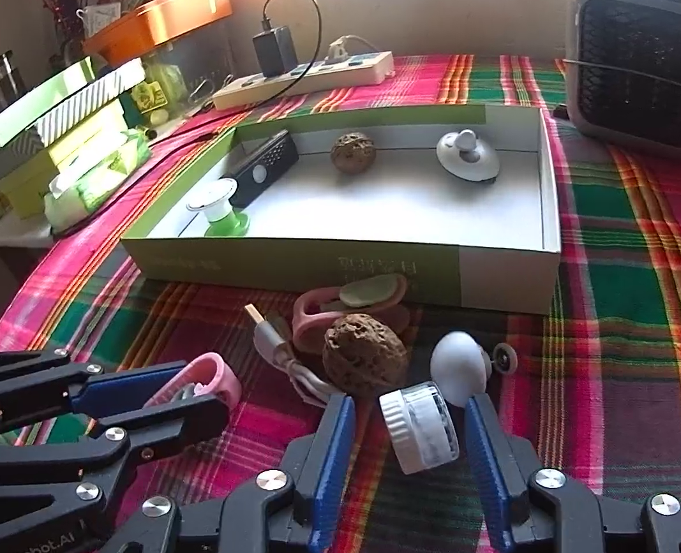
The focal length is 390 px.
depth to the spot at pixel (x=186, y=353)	18.3 cm.
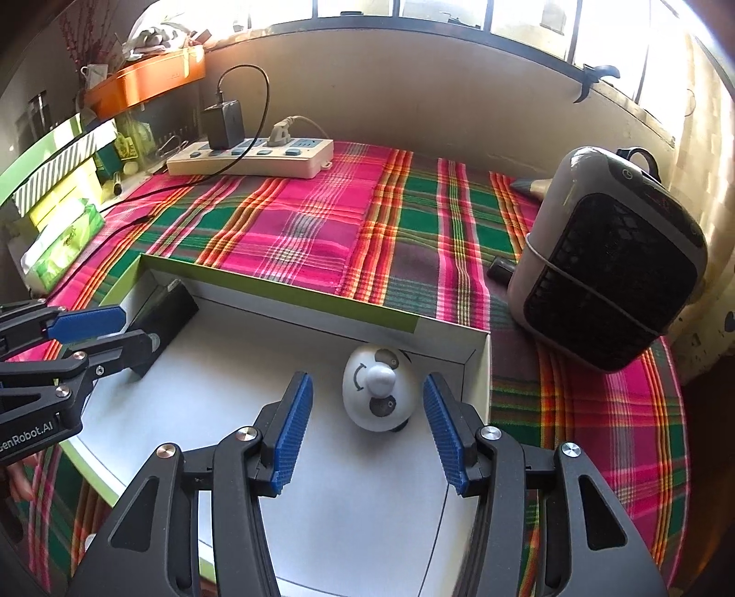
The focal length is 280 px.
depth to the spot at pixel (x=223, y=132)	28.0 cm.
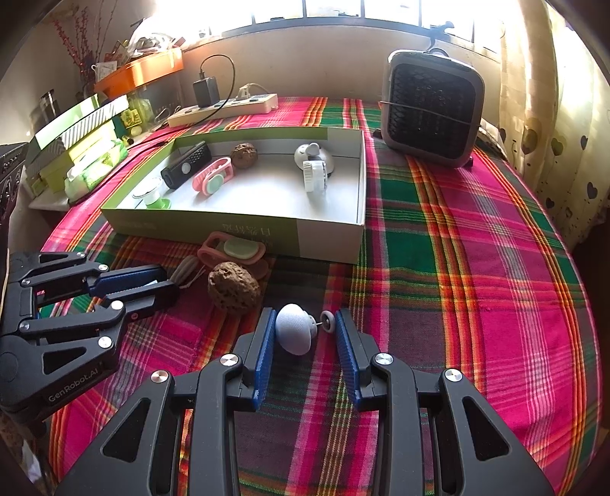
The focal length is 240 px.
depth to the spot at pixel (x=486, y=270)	13.7 cm.
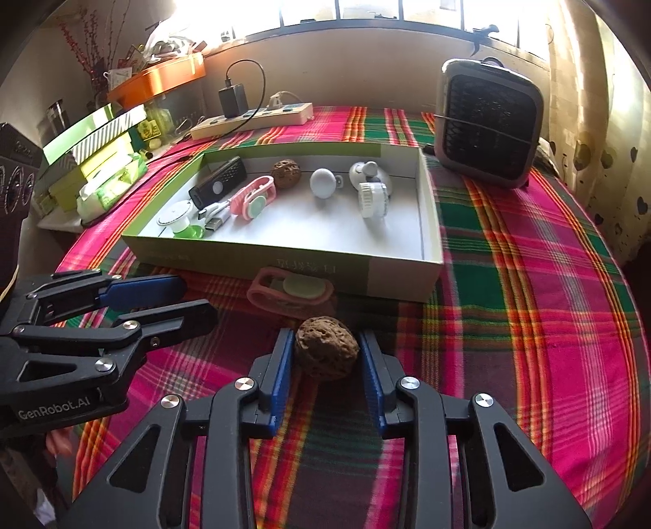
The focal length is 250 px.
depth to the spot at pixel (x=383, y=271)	12.3 cm.
